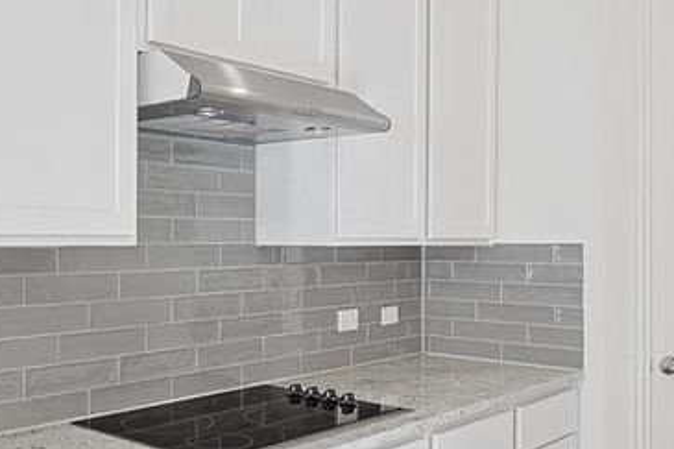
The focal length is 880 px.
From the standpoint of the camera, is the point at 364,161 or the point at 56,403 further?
the point at 364,161

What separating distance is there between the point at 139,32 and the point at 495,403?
5.33 ft

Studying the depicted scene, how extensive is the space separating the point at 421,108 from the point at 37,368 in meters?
1.65

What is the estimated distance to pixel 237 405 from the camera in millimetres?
2568

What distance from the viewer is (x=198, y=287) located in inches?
106

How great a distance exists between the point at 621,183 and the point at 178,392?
187 cm

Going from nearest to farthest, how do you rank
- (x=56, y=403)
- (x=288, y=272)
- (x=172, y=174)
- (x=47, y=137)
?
(x=47, y=137), (x=56, y=403), (x=172, y=174), (x=288, y=272)

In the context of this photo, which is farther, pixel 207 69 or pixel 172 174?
pixel 172 174

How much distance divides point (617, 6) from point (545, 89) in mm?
376

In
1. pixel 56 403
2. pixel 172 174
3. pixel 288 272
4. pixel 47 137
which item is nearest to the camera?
pixel 47 137

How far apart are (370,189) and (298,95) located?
2.31 ft

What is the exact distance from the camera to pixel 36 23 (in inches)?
69.6

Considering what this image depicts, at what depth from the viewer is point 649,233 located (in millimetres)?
3496

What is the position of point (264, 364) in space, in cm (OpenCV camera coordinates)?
(-25, 48, 296)

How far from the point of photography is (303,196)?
2.84 metres

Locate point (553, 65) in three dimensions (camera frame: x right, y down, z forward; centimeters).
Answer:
(80, -60, 360)

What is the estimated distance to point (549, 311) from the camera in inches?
142

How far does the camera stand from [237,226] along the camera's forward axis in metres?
2.86

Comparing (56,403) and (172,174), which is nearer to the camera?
(56,403)

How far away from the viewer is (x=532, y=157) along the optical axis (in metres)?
3.62

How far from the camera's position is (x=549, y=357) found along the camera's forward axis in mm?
3590

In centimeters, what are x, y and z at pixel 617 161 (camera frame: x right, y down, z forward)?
(101, -23, 350)

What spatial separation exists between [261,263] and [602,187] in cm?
136
